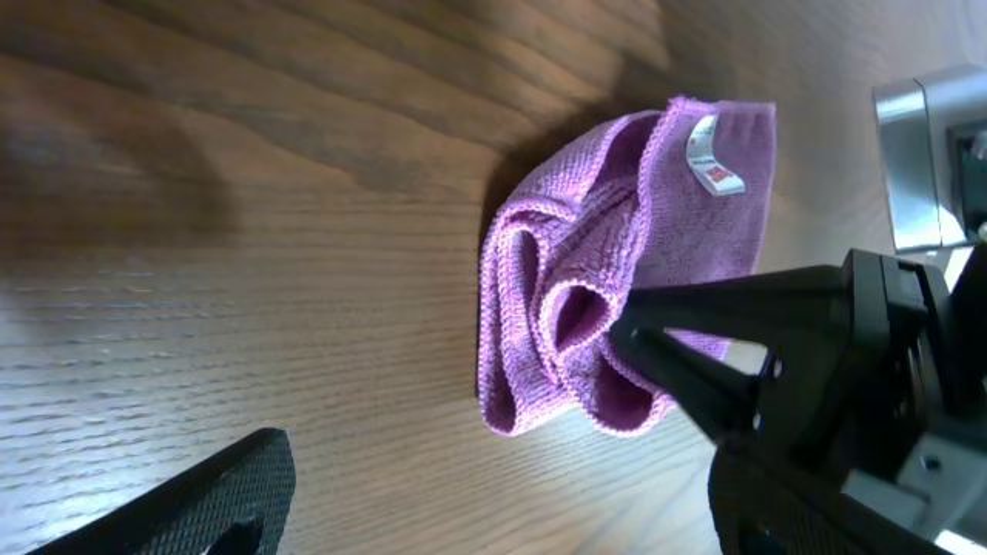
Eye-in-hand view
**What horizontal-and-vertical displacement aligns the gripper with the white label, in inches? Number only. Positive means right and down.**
3.5, -1.0

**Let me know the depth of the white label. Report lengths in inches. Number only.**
8.3

